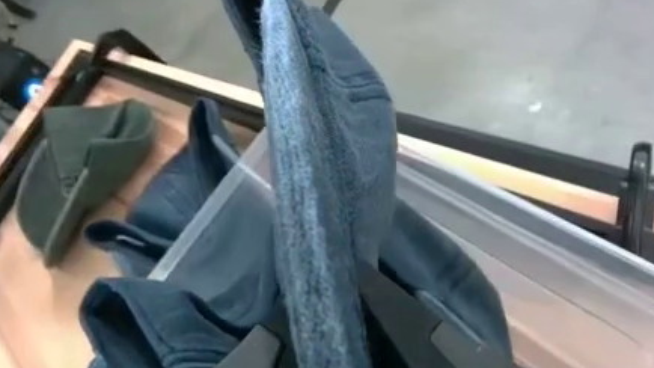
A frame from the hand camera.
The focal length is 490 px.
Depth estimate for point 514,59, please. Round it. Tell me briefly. Close to 55 inches.
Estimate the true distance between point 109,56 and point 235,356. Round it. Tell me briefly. It's about 29 inches.
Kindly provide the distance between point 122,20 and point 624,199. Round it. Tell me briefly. Estimated: 119 inches.
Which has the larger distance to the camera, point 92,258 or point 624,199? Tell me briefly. It's point 92,258.
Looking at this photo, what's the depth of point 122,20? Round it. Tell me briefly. The camera is 111 inches from point 122,20.
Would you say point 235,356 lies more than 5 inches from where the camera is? no
